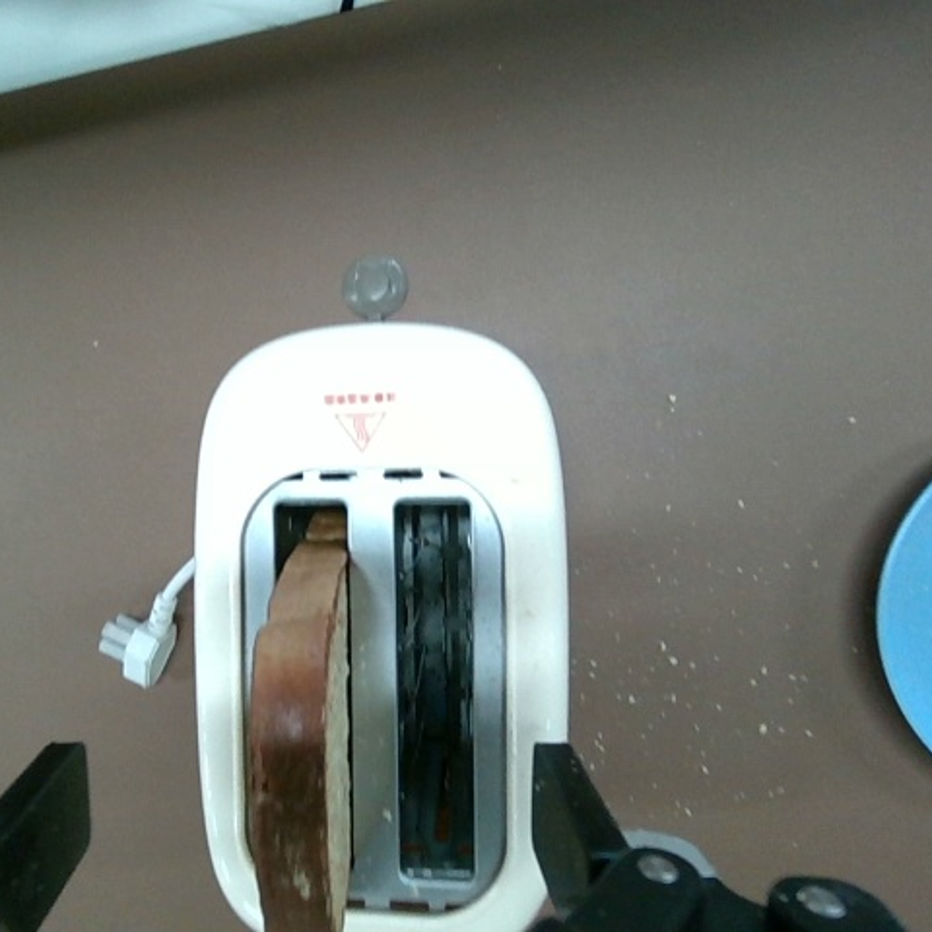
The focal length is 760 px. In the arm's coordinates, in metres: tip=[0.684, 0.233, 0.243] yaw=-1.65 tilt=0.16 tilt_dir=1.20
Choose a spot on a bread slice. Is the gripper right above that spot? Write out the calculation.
Bread slice: pixel (299, 738)
Where the gripper would land: (331, 723)
Offset right in the image: about -0.007 m
Offset up in the image: about -0.004 m
Image right, in the arm's axes = (cos(yaw), sin(yaw)) = (cos(-1.65), sin(-1.65)) = (-0.079, -0.997)
Image up, in the arm's axes = (-sin(yaw), cos(yaw)) = (0.997, -0.079)
Move = offset right * image right + offset up * image up = -0.007 * (-0.079, -0.997) + (-0.004) * (0.997, -0.079) = (-0.003, 0.007) m
New position = tip + move = (0.684, 0.233) + (-0.003, 0.007) = (0.681, 0.240) m
Distance to move = sqrt((-0.003)^2 + 0.007^2) = 0.008 m
Lined up (within 0.02 m)? 0.008 < 0.02, so yes
